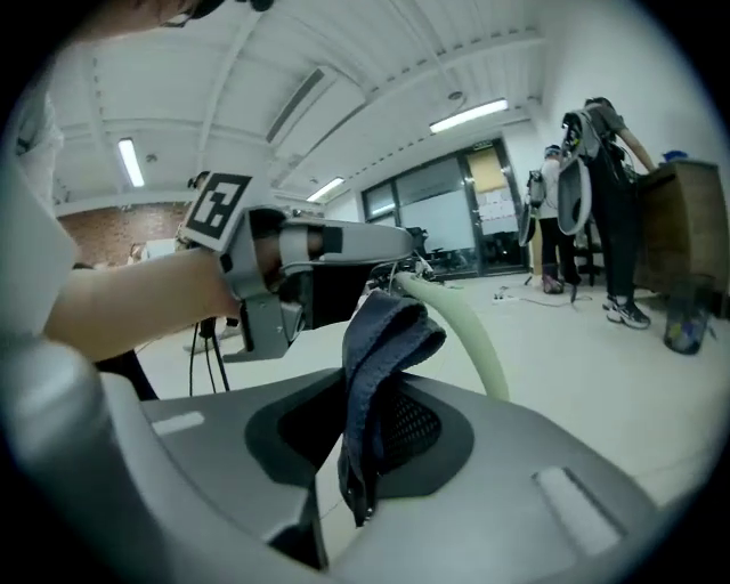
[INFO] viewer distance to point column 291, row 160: 2.79 m.
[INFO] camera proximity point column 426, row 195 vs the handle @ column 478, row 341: The handle @ column 478, row 341.
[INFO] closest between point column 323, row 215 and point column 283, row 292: Point column 283, row 292.
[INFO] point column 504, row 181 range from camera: 2.29 m.
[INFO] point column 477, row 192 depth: 2.65 m.
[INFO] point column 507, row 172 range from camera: 2.22 m.
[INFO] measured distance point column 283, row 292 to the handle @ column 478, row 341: 0.14 m.
